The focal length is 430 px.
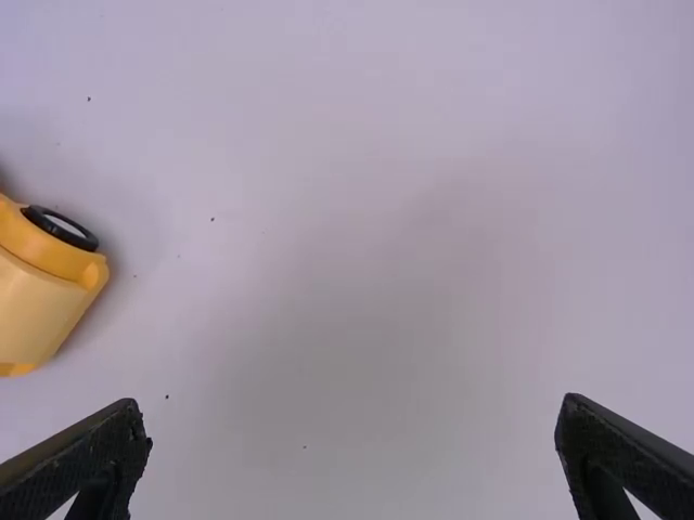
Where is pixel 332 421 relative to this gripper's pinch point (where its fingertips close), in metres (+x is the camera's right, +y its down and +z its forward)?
(-0.008, 0.034, 0.091)

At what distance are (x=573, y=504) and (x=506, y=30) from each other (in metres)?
0.22

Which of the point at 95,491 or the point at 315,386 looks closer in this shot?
the point at 95,491

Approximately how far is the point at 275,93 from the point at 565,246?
148mm

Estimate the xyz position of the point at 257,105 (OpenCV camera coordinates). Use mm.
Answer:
(-39, -68, 182)

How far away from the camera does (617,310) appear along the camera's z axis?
0.20 m

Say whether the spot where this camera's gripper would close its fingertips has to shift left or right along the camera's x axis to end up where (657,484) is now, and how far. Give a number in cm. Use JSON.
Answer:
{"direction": "right", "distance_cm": 4.7}

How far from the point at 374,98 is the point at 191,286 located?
4.49 inches

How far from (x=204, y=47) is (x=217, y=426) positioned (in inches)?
6.37

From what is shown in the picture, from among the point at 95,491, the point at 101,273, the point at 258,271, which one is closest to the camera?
the point at 95,491

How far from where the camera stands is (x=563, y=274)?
198 mm

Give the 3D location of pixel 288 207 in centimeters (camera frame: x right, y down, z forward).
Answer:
(-2.6, -2.5, 18.3)

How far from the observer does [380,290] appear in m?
0.19

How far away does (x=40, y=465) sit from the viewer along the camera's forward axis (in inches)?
2.57

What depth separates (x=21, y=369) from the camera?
0.15 metres

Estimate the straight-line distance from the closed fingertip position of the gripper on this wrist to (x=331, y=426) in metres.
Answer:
0.10

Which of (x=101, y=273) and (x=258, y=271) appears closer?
(x=101, y=273)

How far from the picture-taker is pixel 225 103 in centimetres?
18.0

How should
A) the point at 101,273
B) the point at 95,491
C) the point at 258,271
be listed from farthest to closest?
the point at 258,271 → the point at 101,273 → the point at 95,491

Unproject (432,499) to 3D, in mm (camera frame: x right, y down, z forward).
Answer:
(38, 107, 192)

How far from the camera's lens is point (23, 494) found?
0.06 m

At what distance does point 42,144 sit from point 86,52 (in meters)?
0.04

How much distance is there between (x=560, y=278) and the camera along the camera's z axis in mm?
197

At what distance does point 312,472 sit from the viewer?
186mm

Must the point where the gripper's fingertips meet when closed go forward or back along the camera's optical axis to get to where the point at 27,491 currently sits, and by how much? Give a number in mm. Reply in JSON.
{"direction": "back", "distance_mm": 32}

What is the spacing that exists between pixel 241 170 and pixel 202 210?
0.078 ft
